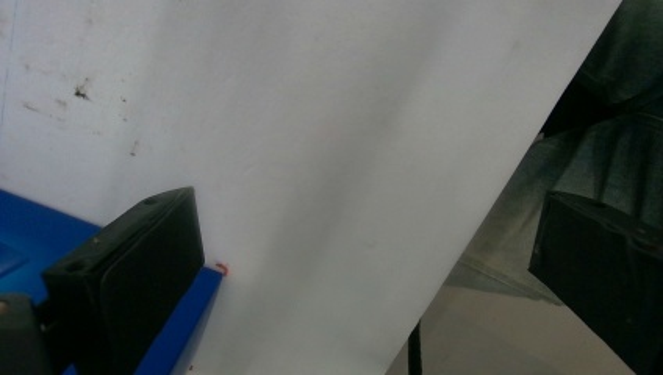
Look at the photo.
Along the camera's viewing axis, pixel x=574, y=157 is 37 centimetres out.
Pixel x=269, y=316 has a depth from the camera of 24 centimetres.
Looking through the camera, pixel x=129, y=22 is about 18 centimetres away.
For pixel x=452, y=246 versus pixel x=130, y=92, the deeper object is pixel x=452, y=246.
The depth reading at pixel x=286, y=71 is 19 centimetres.
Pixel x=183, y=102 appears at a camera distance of 20 centimetres.
